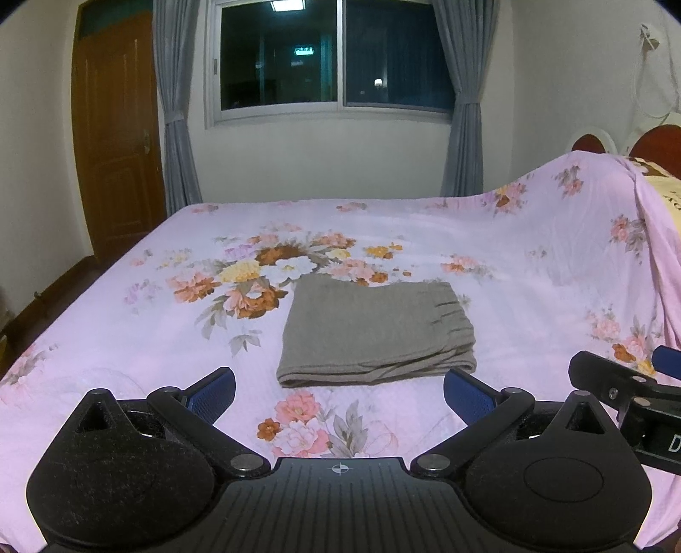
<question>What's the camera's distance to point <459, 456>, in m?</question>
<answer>0.063 metres</answer>
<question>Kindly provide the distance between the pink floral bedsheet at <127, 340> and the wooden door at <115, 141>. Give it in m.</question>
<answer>2.184 metres</answer>
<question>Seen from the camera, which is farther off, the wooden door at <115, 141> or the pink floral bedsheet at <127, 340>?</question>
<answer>the wooden door</answer>
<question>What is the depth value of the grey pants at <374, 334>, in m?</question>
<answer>0.482 metres</answer>
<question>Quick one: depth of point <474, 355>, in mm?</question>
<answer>490 millimetres</answer>
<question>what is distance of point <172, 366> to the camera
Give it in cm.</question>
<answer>46.0 centimetres</answer>
